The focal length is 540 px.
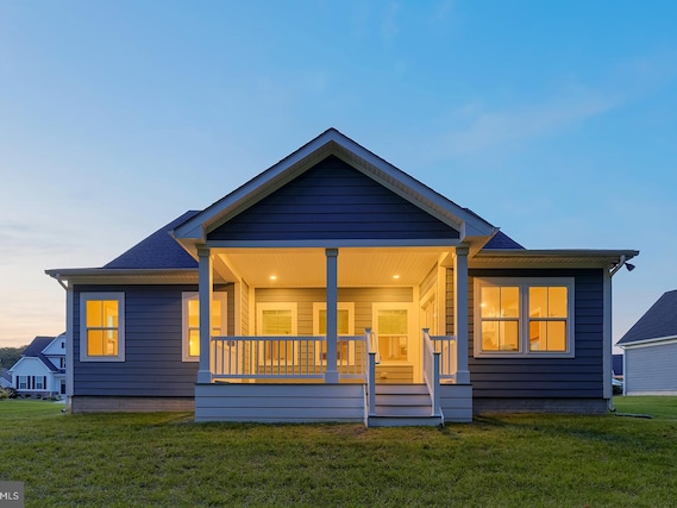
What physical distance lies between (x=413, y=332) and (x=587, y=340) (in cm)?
405

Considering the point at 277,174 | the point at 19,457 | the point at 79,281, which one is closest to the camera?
the point at 19,457

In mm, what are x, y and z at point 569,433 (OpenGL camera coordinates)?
(3340, -2602, -7932)

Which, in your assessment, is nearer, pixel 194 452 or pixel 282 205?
pixel 194 452

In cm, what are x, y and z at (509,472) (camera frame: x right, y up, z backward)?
(185, -236, -589)

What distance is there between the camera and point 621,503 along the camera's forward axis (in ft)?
16.6

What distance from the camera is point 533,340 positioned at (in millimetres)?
10919

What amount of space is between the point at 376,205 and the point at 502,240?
440 centimetres

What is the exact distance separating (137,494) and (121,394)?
273 inches

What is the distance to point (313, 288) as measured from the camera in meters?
13.7

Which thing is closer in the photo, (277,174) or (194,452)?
(194,452)

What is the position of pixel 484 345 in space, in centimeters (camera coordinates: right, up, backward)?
(291, -182, -1085)

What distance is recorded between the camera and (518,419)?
950 cm

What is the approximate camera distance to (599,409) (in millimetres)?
10815

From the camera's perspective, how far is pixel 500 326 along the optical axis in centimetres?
1091

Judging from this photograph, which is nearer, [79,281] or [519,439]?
[519,439]

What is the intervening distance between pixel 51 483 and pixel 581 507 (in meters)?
5.21

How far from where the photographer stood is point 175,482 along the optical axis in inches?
220

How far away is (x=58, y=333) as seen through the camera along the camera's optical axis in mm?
51463

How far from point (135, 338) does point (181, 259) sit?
2009 mm

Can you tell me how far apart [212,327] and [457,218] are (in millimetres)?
6072

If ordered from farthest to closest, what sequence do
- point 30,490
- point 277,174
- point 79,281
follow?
point 79,281 > point 277,174 > point 30,490

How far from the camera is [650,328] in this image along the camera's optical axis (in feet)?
92.5
